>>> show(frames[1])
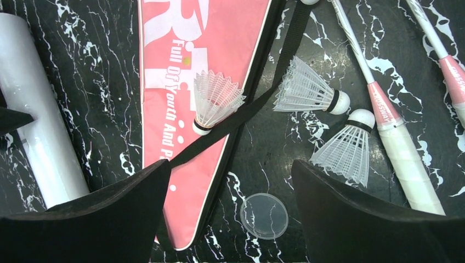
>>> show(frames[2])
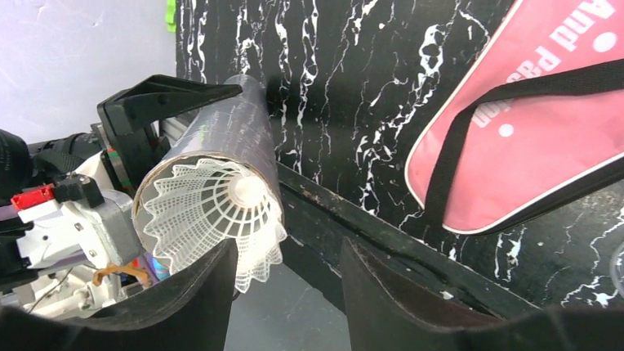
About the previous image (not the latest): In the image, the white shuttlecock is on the right.
